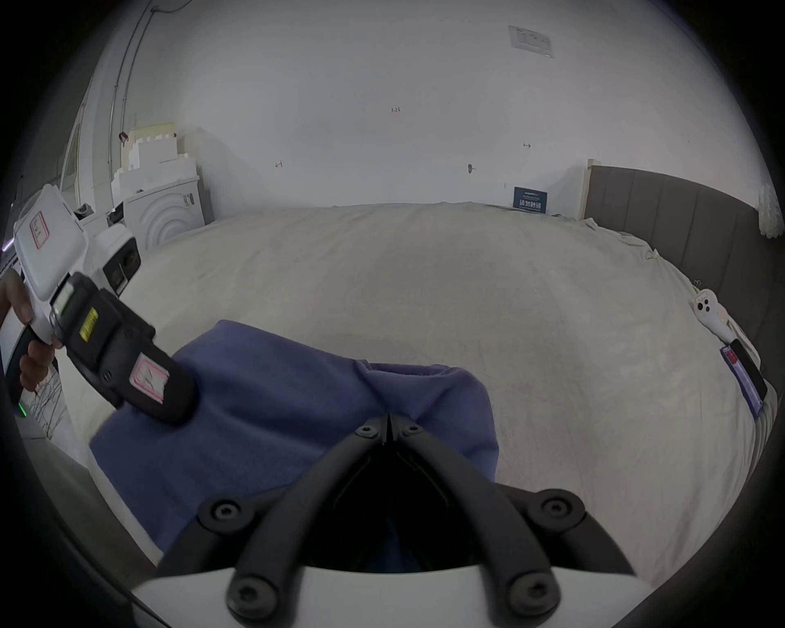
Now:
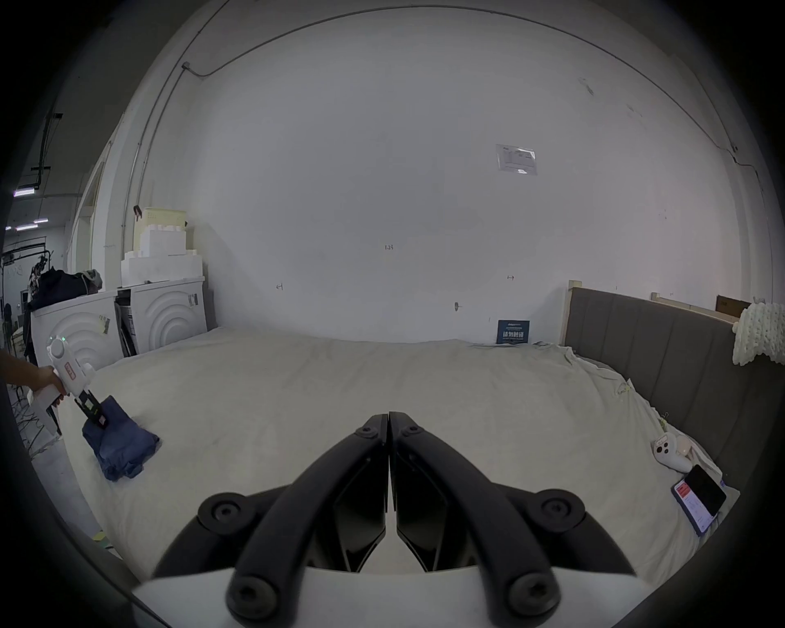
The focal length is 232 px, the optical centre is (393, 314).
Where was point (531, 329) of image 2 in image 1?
[549, 201]
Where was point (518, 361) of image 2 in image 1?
[538, 218]
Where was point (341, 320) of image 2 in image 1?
[346, 187]
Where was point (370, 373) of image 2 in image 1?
[379, 213]
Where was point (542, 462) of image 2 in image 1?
[587, 274]
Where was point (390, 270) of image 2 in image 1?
[397, 131]
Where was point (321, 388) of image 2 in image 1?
[326, 223]
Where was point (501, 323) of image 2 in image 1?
[517, 190]
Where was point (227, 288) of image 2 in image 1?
[224, 180]
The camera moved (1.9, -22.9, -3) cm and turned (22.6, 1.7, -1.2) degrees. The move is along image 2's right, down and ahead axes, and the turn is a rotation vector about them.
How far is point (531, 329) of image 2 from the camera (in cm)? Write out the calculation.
Same point in image 1: (549, 201)
Lens distortion: too large to triangulate
Estimated depth ~ 109.1 cm
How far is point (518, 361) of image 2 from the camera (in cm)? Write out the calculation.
Same point in image 1: (538, 218)
Lens distortion: too large to triangulate
Estimated depth ~ 82.8 cm
